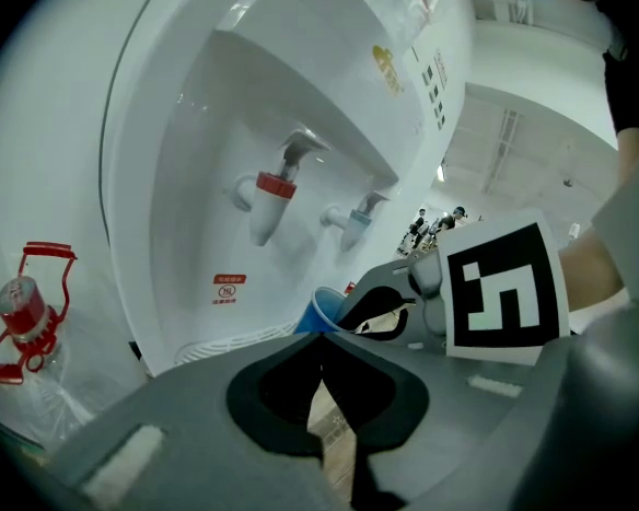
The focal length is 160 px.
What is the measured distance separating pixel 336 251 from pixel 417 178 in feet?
3.28

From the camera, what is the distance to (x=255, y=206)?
95mm

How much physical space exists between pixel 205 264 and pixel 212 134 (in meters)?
0.11

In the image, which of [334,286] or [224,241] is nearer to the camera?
[224,241]

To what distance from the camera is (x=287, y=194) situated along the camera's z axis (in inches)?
3.69

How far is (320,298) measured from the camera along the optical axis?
7.92 inches

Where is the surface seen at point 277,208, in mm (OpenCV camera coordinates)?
(-25, -28, 95)

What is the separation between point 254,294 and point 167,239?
12.0 centimetres

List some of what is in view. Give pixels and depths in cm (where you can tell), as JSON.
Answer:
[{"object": "cup", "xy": [317, 311], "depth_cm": 17.2}, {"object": "red carry handle", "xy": [49, 250]}]

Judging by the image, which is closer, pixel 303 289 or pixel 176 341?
pixel 176 341

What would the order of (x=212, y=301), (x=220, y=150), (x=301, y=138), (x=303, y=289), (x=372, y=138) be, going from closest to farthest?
1. (x=301, y=138)
2. (x=220, y=150)
3. (x=372, y=138)
4. (x=212, y=301)
5. (x=303, y=289)

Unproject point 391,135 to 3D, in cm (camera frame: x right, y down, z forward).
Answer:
(7.5, -12.5, 14.2)

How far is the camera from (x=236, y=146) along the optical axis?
99 millimetres

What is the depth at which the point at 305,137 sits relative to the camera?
66 mm

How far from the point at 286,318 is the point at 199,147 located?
26.3 cm

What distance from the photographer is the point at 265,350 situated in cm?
7.3

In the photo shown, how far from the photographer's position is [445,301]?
78 mm

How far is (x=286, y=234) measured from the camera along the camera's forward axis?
17.9 cm
